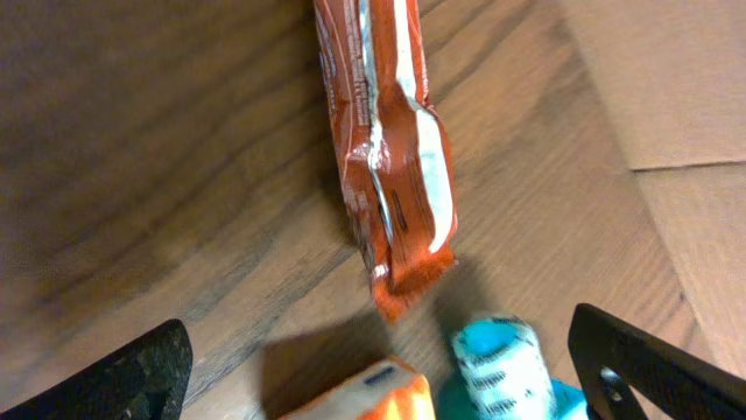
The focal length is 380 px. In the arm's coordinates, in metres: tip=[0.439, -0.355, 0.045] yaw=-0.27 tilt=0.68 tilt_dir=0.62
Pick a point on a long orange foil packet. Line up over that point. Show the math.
Long orange foil packet: at (391, 152)
Where the gripper would land: (310, 313)
Gap right in the picture ≈ 0.016 m
Gap up in the picture ≈ 0.055 m
Picture right, in the arm's axes = (cos(yaw), sin(yaw)) = (cos(-0.27), sin(-0.27)) = (0.964, -0.267)
Picture up, in the arm's axes = (-sin(yaw), cos(yaw)) = (0.267, 0.964)
Move = gap right · picture right + gap up · picture up = 0.016 · (0.964, -0.267) + 0.055 · (0.267, 0.964) = (0.030, 0.049) m
Goal = tip + move = (0.439, -0.355) + (0.030, 0.049) = (0.469, -0.306) m
Length of the move = √(0.030² + 0.049²) = 0.057 m
Lined up before moving (within 0.02 m)? 0.057 ≥ 0.02, so no
